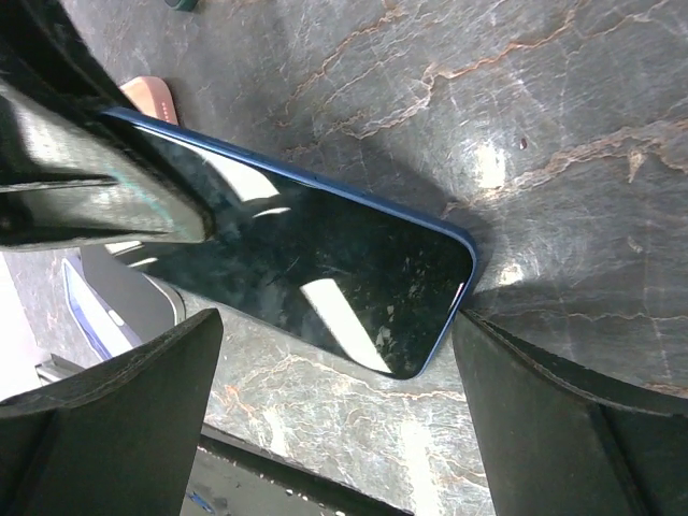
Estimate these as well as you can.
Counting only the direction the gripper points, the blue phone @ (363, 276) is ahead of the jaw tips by 1.3 cm.
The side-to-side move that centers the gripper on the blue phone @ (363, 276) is 1.0 cm to the right.
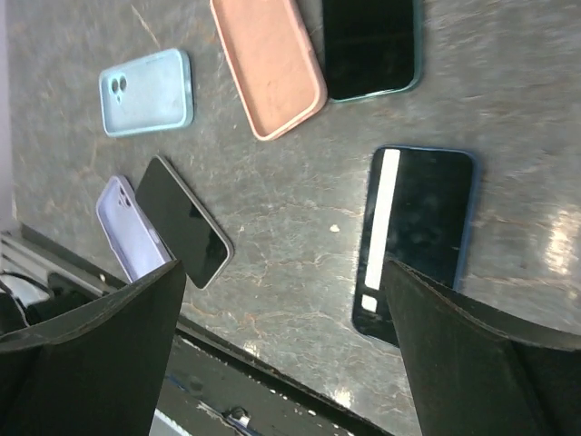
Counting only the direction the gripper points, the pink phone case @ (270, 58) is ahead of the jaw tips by 21.8 cm.
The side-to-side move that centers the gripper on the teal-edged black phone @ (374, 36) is 6.3 cm to the right.
